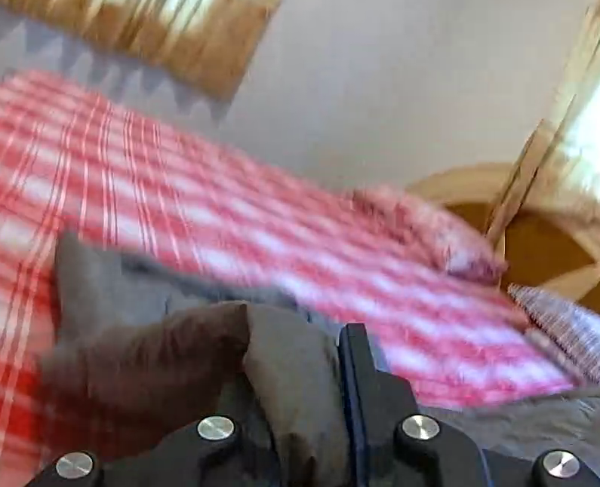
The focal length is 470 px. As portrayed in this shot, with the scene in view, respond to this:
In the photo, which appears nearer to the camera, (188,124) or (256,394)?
(256,394)

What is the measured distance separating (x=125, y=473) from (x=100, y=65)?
2431 mm

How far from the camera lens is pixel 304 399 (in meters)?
0.093

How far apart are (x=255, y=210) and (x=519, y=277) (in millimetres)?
1151

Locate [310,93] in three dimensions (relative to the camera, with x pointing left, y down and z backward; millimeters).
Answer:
(-58, -852, -2539)

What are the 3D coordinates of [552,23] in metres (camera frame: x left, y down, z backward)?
(-1.258, -1.077, -1.867)

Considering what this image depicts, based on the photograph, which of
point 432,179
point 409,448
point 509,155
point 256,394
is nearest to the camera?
point 409,448

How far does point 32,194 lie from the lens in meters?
0.590

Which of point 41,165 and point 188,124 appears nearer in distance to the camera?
point 41,165

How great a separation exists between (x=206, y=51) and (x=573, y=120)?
70.06 inches

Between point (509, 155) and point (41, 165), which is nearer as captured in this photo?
point (41, 165)

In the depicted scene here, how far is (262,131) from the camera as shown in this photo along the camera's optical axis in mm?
2566

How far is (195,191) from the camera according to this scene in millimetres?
1027

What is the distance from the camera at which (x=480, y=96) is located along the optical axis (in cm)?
216.7

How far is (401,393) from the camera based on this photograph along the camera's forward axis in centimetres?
9.3

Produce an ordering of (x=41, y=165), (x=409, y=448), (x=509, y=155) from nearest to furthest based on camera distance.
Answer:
(x=409, y=448) < (x=41, y=165) < (x=509, y=155)

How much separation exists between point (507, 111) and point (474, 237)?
2.498 feet

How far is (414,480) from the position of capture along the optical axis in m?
0.072

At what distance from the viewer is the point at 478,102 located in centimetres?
217.2

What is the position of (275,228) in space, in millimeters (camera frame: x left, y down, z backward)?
(58, -36, -1087)

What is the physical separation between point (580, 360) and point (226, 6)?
2.180m

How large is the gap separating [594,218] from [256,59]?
1.830 m

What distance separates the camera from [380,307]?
0.940 metres
